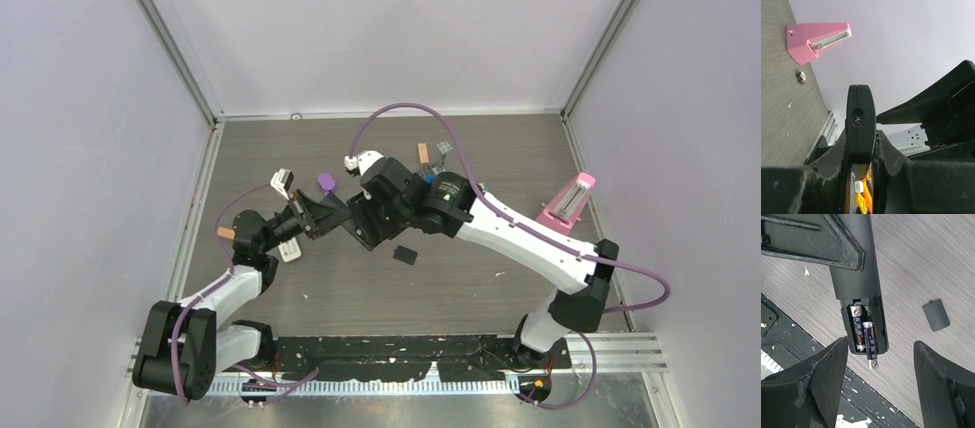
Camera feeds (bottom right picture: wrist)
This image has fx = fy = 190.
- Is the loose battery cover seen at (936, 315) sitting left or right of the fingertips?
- right
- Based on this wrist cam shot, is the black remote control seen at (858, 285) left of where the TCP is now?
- yes
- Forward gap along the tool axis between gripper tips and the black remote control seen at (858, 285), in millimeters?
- 37 mm
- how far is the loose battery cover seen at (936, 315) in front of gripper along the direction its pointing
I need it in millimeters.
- 170 mm
